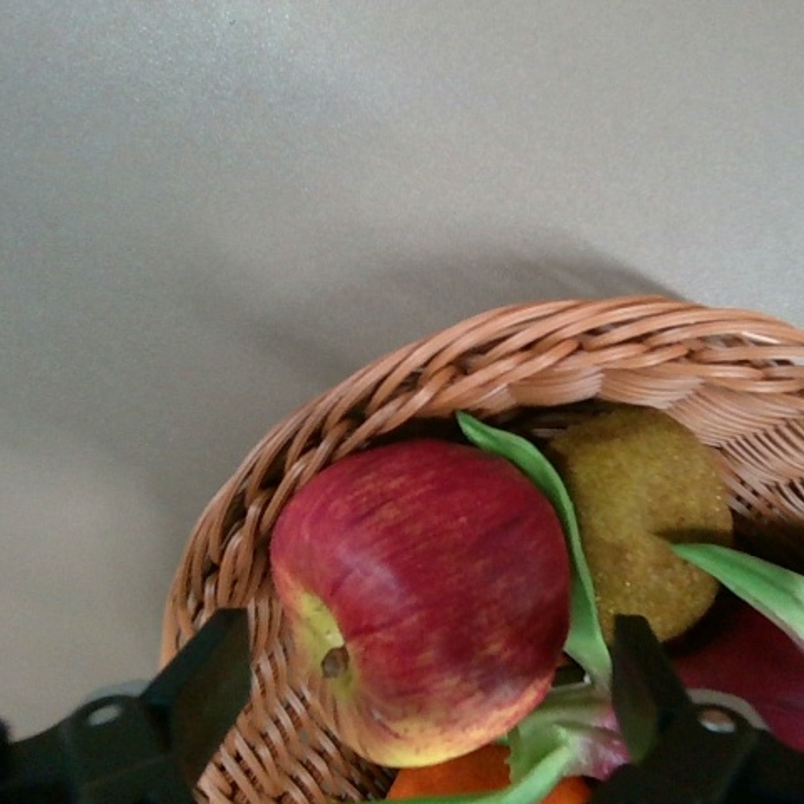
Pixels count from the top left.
Tell me how much farther the gripper must advance to line up with the brownish kiwi-like fruit near (644, 494). (Unit: cm) -> 1.0 centimeters.
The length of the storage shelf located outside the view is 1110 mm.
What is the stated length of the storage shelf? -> 1110 mm
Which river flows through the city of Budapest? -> The Danube flows through Budapest.
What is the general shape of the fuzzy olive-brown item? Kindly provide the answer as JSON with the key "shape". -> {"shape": "rounded"}
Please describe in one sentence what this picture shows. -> The picture shows a woven wicker basket holding a red apple, a fuzzy olive-brown fruit and other colourful items with green leaves, resting on a plain grey surface, with dark gripper fingers at the lower edge.
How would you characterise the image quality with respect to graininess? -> Somewhat grainy
Is the closest approach of the TCP's axis to the brownish kiwi-like fruit near (644, 494) within 3 centimeters? (Y/N) -> N.
does the point near (426, 613) fall within 9.9 centimeters of gripper tips
(Y/N) -> Y.
